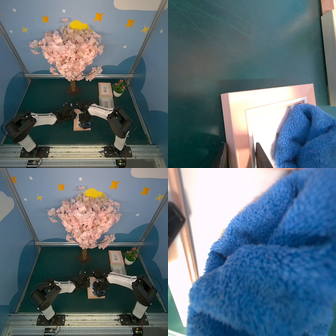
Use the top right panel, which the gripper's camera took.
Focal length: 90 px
Seen from the wrist camera, the blue plush cloth @ 311,135 is offset from the fingertips by 3 inches right.
The blue plush cloth @ 311,135 lies at roughly 4 inches from the camera.
